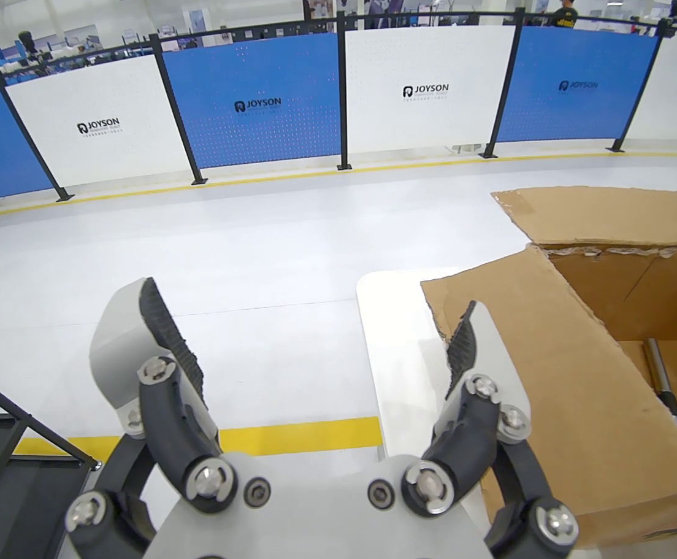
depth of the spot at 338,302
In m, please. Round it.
1.4
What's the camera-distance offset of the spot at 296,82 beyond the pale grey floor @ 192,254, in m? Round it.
0.6
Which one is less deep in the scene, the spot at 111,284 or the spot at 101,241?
spot at 111,284
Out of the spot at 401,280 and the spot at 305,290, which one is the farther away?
spot at 305,290
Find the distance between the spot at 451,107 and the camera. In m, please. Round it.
2.6
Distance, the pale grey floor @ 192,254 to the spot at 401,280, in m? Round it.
1.6
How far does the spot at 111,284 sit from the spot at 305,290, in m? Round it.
1.1
